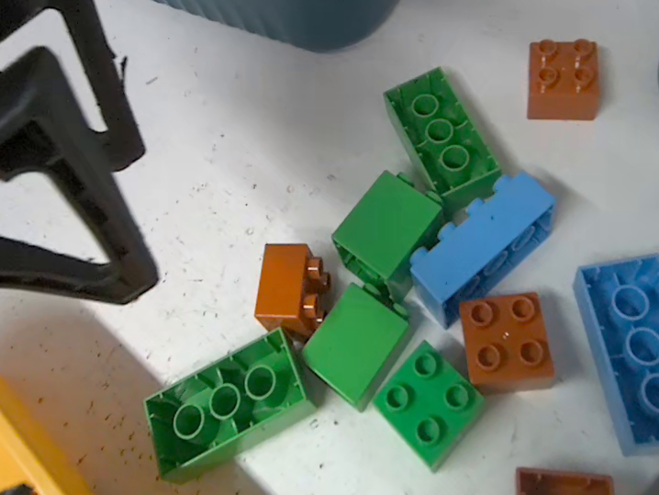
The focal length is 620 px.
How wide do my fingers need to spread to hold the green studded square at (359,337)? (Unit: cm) 3.1 cm
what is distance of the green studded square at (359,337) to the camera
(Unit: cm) 25.9 cm
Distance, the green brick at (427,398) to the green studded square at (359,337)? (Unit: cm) 3.7 cm
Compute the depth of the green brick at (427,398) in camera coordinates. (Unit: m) 0.238 m
